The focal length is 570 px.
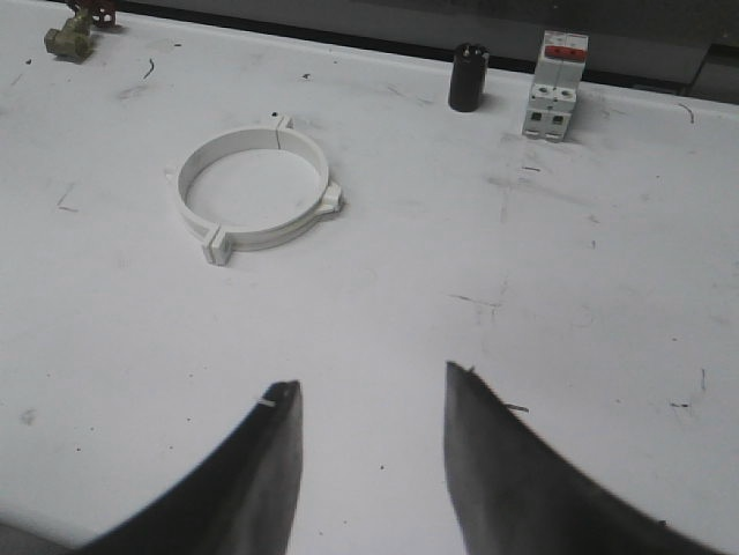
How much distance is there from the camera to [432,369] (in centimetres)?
36.0

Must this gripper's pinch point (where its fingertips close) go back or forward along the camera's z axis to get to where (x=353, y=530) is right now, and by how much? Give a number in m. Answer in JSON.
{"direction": "forward", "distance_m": 0.186}

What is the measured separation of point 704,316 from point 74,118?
0.54m

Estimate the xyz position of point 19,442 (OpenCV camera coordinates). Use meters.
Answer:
(-0.201, 0.103, 0.333)

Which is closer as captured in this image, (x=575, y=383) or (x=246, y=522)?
(x=246, y=522)

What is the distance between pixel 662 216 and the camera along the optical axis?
437 millimetres

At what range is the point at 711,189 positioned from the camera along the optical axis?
1.494ft

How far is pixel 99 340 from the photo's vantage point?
0.38m

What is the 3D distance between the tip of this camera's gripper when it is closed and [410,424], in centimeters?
23.1

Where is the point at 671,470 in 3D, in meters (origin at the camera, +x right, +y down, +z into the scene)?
(0.170, 0.114, 0.319)

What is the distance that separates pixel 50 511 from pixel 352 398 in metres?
0.17

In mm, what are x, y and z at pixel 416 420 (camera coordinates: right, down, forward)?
(30, 93, 339)

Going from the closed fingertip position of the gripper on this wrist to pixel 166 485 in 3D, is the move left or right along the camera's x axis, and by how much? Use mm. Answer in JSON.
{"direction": "left", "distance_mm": 113}

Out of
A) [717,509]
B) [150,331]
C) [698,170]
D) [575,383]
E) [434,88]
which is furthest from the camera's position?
[434,88]

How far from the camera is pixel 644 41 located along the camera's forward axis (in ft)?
1.67

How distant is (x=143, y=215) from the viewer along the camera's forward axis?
17.52 inches

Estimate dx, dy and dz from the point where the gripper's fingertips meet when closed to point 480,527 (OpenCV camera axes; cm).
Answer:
(1.6, 1.1, -2.4)

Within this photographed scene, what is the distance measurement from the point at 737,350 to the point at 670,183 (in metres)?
0.15

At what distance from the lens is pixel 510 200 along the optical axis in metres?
0.45

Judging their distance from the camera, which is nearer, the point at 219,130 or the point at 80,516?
the point at 80,516

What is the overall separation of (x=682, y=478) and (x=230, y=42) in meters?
0.55

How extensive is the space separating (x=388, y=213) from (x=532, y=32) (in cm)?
23.9

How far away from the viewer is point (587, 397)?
34.6 cm

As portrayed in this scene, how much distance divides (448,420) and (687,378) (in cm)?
30.3

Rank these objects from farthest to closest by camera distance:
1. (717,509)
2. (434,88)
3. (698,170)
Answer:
(434,88)
(698,170)
(717,509)

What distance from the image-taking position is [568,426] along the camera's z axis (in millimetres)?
336

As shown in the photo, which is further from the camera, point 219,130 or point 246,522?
point 219,130
